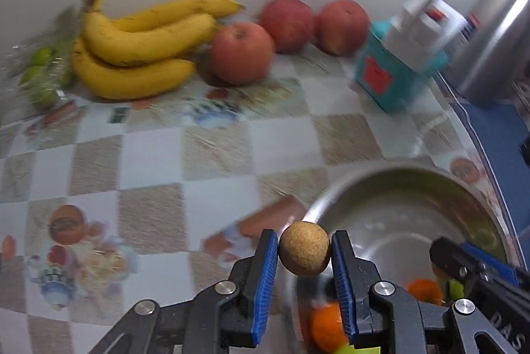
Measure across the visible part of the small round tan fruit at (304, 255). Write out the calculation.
True span: about 2.6 cm
Edge pixels: (304, 221), (304, 276)
Apparent span = 276 - 221 = 55 px
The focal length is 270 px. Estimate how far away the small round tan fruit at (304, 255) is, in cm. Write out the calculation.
Depth = focal length * true span / apparent span = 270 * 2.6 / 55 = 12.8 cm
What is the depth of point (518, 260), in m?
0.24
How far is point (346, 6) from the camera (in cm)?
30.6
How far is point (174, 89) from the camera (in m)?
0.28
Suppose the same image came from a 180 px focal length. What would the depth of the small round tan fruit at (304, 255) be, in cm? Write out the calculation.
Depth = focal length * true span / apparent span = 180 * 2.6 / 55 = 8.5 cm
